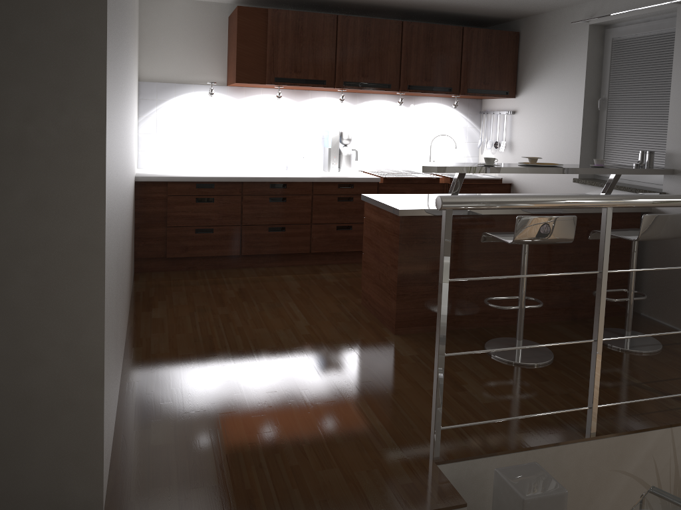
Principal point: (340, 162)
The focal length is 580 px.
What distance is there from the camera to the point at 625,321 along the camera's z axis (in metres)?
3.65

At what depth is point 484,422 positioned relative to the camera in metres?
2.36

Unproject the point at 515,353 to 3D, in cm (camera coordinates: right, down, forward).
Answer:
(100, 110, 333)

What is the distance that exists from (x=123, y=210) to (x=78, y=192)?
3.80ft

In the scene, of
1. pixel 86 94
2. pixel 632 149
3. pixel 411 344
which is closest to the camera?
pixel 86 94

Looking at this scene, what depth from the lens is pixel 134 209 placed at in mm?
4537

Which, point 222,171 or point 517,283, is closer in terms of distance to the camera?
point 517,283

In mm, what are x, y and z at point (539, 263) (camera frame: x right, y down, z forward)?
(1324, 681, 3884)

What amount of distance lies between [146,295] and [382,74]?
2705 millimetres

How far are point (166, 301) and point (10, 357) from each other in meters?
2.32

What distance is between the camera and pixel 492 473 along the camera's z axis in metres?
2.36

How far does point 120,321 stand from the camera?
2756mm

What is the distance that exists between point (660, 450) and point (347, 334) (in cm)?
172

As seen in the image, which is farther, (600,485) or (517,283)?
(517,283)

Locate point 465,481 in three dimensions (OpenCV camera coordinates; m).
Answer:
(0.50, 1.28, 2.33)

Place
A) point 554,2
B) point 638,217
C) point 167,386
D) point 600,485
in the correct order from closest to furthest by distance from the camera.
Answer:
point 600,485 < point 167,386 < point 638,217 < point 554,2

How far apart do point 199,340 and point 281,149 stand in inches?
96.0

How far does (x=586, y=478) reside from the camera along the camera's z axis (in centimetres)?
252

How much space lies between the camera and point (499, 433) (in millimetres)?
2505

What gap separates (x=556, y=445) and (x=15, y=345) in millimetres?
2113

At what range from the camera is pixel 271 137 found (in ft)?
18.4

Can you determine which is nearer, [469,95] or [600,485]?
[600,485]

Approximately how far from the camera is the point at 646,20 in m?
4.38
